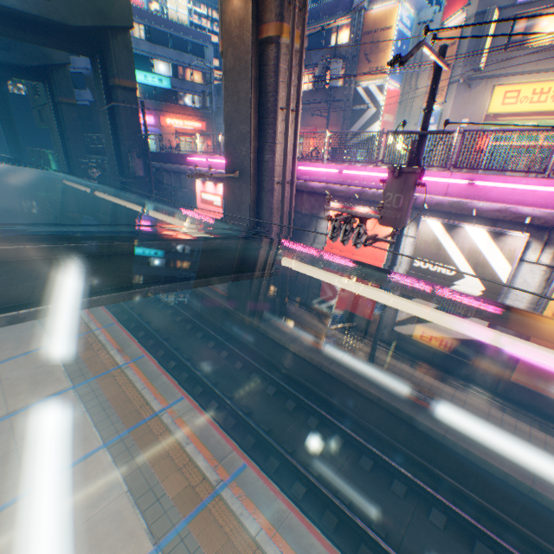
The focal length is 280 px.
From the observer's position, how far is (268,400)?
10.5 metres

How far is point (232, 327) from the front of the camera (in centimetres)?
1429

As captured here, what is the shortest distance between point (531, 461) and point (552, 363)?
9.58m

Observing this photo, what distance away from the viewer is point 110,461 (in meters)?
6.99

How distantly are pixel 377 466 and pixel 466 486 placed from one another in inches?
93.6

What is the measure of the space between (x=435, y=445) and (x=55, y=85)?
124 ft

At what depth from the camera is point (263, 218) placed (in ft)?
37.9

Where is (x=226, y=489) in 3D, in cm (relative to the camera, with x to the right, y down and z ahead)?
(-120, 504, 657)

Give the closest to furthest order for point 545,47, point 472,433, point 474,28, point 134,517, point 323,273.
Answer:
point 323,273
point 134,517
point 472,433
point 545,47
point 474,28

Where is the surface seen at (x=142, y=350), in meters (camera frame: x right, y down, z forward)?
(-5.33, 2.90, 10.98)

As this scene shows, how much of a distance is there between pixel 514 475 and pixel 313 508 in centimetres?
529

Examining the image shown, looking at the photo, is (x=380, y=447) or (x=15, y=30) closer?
(x=380, y=447)

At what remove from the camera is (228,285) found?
13930 mm

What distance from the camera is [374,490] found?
309 inches

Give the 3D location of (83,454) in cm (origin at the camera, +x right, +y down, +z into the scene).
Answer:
(-498, 456, 714)

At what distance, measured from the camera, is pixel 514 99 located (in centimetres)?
1498

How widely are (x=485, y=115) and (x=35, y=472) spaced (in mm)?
24637

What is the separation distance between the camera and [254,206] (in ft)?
38.0

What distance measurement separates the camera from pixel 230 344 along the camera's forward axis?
13.5 m

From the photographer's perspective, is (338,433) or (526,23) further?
(526,23)

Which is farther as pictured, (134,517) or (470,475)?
(470,475)

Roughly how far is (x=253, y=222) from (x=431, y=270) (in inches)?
275

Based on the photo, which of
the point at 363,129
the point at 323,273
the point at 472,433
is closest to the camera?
the point at 323,273
